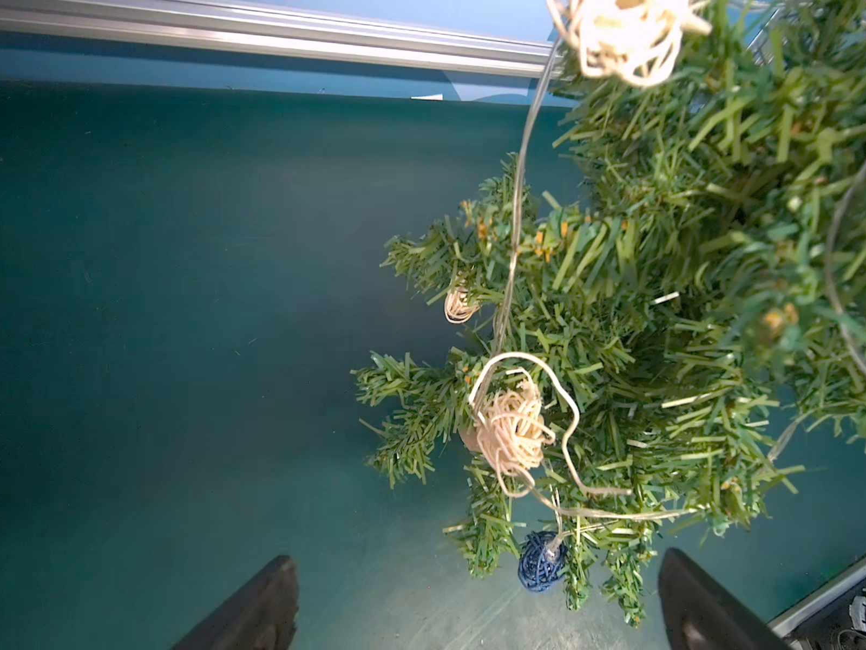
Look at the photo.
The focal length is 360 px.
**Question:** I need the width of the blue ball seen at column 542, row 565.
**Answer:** approx. 2.5 cm

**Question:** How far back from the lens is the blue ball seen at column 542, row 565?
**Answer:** approx. 20.7 cm

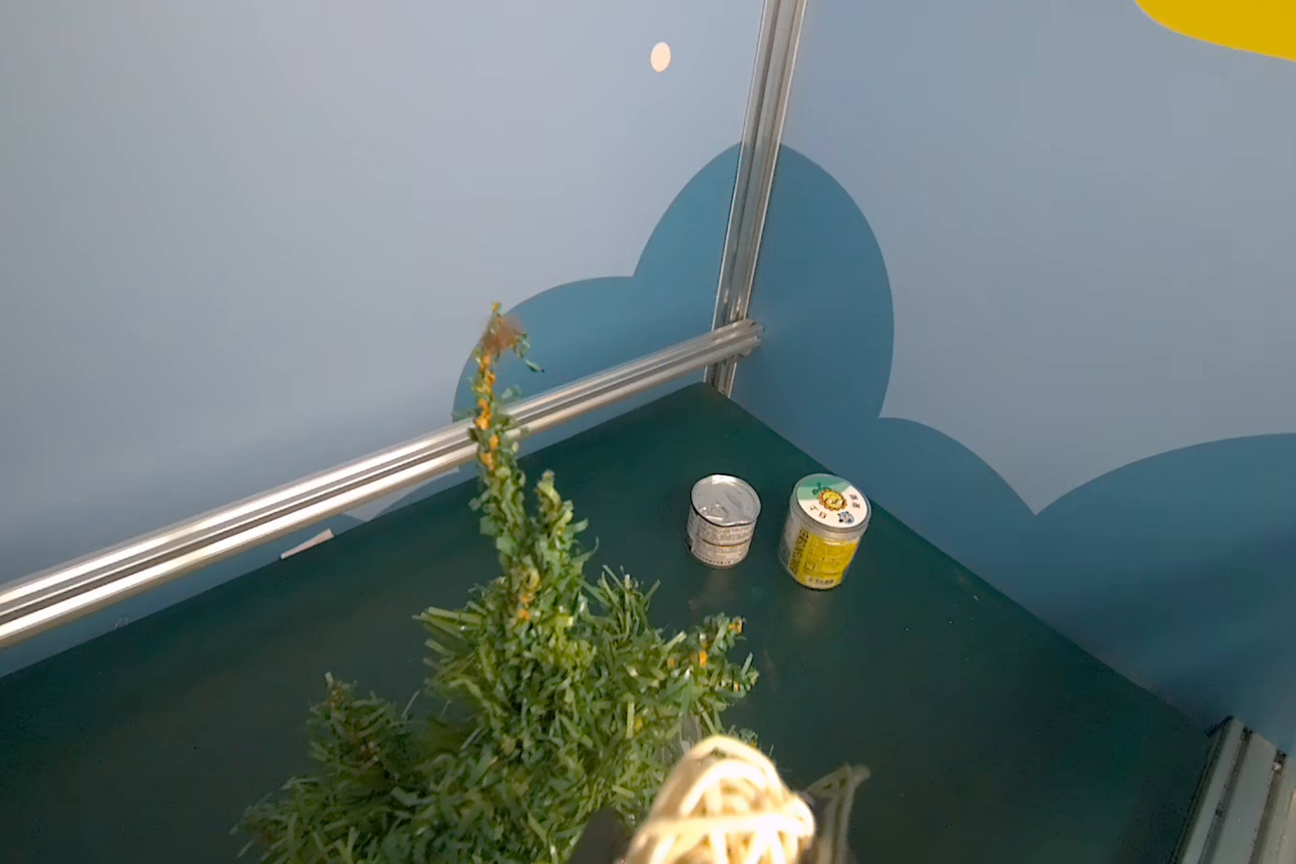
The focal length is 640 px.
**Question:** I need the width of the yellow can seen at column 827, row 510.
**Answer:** approx. 7.5 cm

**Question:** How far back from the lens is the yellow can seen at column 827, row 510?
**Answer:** approx. 64.6 cm

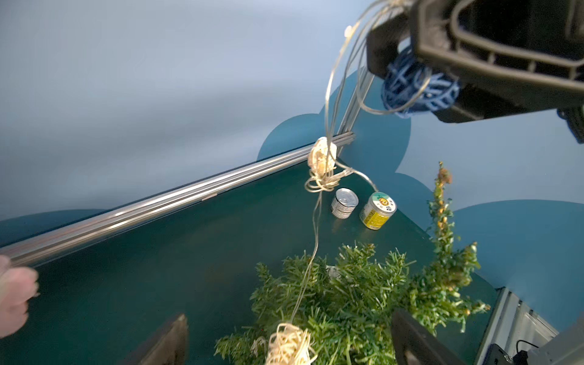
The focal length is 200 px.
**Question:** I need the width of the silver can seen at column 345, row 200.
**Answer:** approx. 6.9 cm

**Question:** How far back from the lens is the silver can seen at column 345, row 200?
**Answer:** approx. 64.0 cm

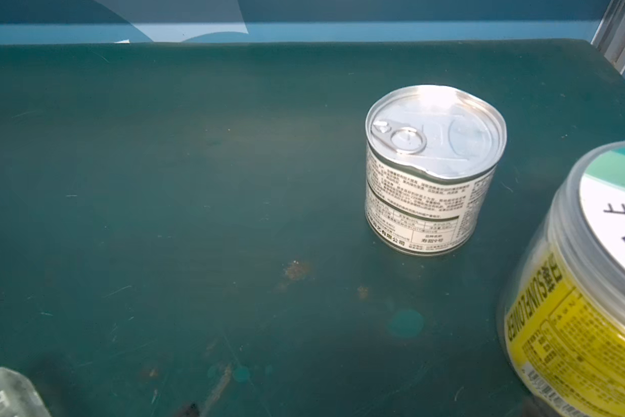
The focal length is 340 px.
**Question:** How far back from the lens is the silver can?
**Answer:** approx. 19.5 cm

